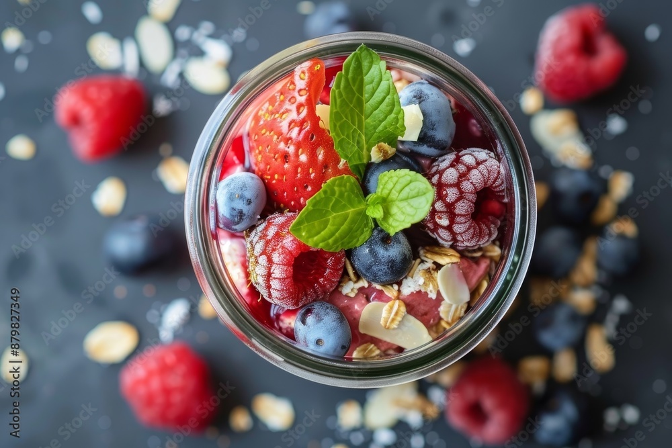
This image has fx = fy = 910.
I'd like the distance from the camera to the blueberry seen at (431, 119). Depth: 8.1 inches.
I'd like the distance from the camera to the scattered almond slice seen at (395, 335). Depth: 8.3 inches.
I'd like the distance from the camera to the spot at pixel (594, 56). Depth: 10.8 inches.
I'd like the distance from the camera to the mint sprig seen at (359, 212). Depth: 7.9 inches.
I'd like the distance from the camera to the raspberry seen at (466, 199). Depth: 7.8 inches.
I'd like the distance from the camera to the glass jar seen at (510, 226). Depth: 8.6 inches.
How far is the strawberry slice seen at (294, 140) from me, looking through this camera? I'd say 7.9 inches.
